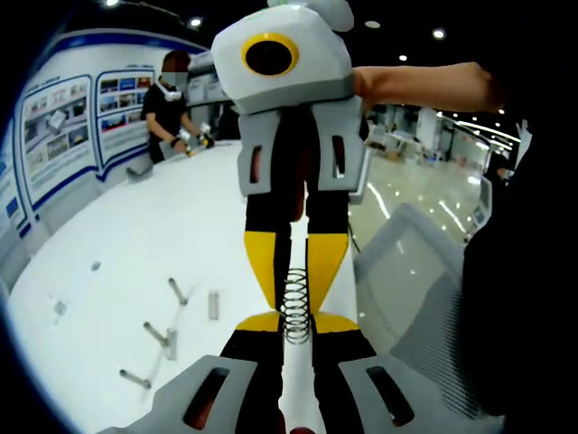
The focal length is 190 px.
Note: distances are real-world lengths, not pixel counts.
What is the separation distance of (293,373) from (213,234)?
34.8cm

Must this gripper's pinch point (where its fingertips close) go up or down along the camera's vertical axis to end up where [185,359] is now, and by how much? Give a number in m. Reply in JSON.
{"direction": "down", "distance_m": 0.132}

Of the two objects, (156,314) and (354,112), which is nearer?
(354,112)

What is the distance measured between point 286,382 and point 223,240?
1.048ft

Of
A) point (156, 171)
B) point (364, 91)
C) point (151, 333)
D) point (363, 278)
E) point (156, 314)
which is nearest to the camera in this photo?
point (364, 91)

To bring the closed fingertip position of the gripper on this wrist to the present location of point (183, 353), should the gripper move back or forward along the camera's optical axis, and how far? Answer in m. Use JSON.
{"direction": "forward", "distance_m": 0.076}

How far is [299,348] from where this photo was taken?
0.222 meters

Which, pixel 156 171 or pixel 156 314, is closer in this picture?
pixel 156 314

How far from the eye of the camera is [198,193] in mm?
627

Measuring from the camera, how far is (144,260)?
1.082 feet

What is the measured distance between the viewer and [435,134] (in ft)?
13.074

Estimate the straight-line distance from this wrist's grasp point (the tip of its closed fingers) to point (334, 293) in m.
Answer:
0.213

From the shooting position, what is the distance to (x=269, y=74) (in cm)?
7.5

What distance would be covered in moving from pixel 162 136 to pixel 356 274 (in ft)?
4.596

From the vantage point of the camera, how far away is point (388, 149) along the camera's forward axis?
4.559m

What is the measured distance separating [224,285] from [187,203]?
0.373 metres

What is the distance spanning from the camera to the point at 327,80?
0.261 ft

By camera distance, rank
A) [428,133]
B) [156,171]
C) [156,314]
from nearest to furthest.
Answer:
[156,314] → [156,171] → [428,133]

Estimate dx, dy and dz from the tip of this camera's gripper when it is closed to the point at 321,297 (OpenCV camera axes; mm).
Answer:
(12, -18, -21)

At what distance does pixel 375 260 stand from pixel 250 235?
0.302 m

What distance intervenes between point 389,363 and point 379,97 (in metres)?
0.203

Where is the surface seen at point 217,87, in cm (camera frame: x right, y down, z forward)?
(-98.7, -177.4, 193.7)

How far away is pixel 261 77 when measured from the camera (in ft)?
0.252

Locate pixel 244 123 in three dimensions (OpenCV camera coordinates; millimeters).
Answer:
(-33, -67, 116)

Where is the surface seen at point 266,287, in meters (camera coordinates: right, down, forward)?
(-0.014, 0.037, 0.103)

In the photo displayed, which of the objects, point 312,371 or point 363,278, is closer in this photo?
point 312,371

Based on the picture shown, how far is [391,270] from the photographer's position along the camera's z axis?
297 mm
